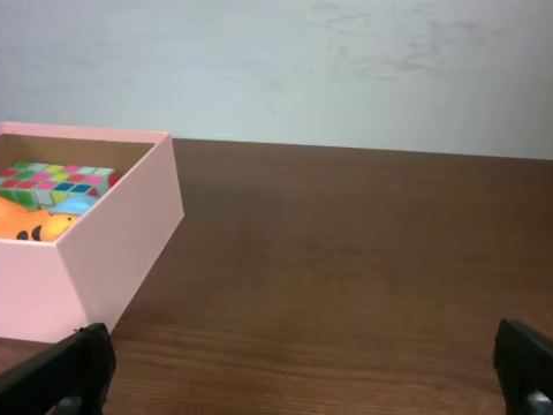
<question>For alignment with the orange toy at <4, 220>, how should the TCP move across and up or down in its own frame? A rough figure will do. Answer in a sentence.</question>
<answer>Shift 25 cm to the left and 7 cm down.</answer>
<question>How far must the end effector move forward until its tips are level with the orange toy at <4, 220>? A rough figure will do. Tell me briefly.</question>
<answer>Around 20 cm to go.</answer>
